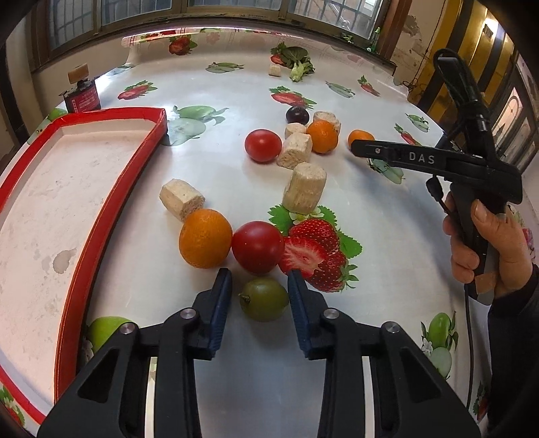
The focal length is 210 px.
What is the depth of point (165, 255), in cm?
13.0
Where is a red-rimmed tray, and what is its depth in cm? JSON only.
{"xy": [115, 190], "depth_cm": 11.8}
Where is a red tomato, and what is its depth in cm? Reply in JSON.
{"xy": [258, 247], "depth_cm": 11.6}
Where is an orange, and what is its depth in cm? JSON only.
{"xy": [205, 238], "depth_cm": 11.0}
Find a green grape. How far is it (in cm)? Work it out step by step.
Pixel: (263, 299)
Edge pixels: (244, 313), (282, 286)
Apparent size = √((282 − 244)² + (313 − 286)²) = 47 px
Actual size ≈ 2.5 cm
Depth = focal length × actual size ÷ apparent size = 210 × 2.5 ÷ 47 = 11.2 cm
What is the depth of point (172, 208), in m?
0.133
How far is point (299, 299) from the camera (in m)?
0.091
